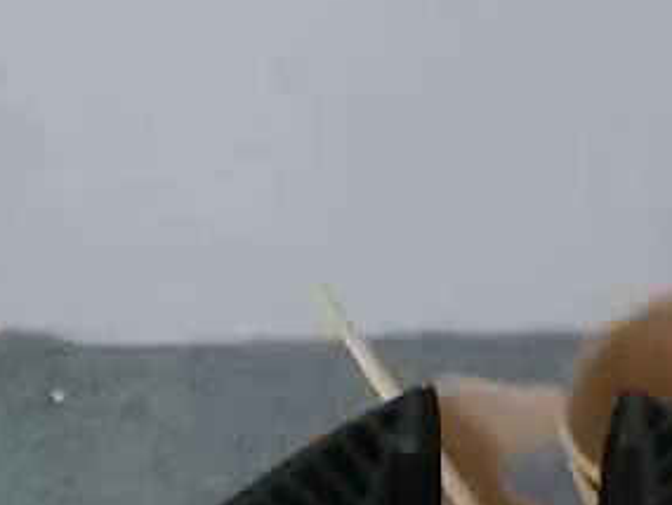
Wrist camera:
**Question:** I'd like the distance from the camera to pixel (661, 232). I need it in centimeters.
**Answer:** Roughly 50.1 centimeters from the viewpoint.

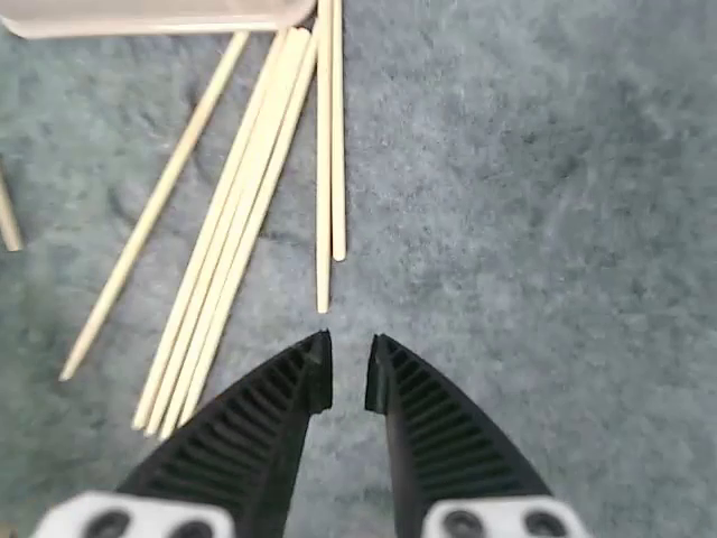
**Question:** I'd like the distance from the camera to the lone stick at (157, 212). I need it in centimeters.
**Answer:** Roughly 23.2 centimeters from the viewpoint.

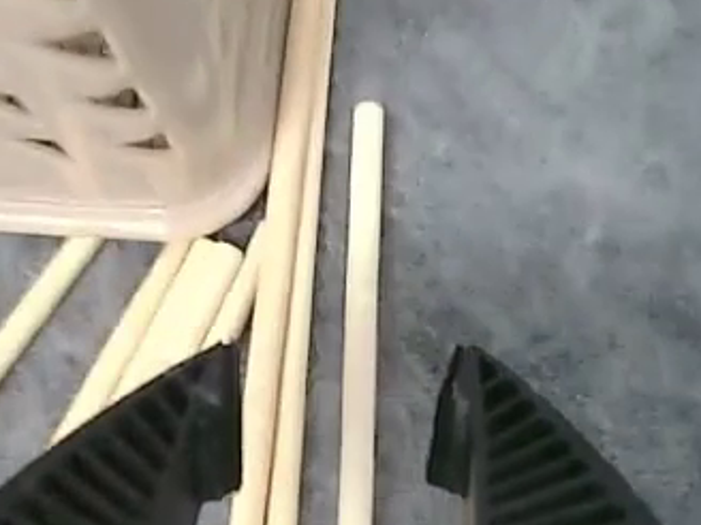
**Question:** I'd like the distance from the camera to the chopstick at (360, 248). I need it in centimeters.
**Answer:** Roughly 17.6 centimeters from the viewpoint.

